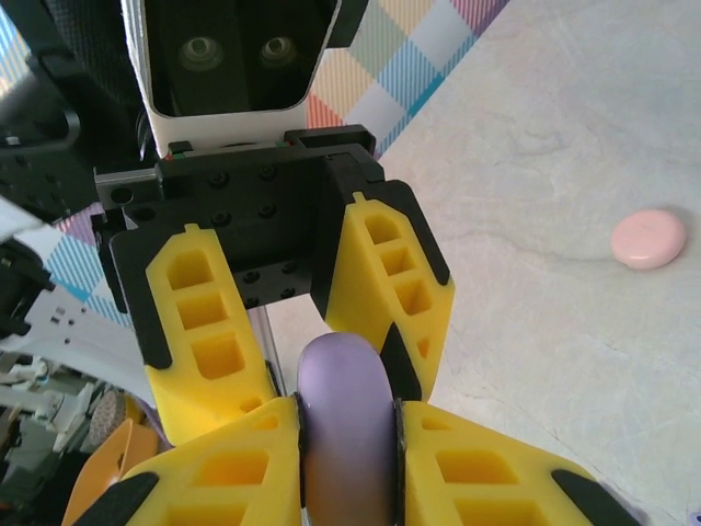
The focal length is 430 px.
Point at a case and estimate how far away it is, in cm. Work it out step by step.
Pixel: (345, 429)
Endpoints: (303, 432), (394, 427)
Span in the image = sqrt((394 - 303)^2 + (432 - 427)^2) = 91 px
Physical span: about 1.7 cm
Depth = focal length * physical span / span in the image = 430 * 1.7 / 91 = 8.0 cm
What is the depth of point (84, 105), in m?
0.187
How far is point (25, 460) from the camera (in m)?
2.998
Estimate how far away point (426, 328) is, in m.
0.114
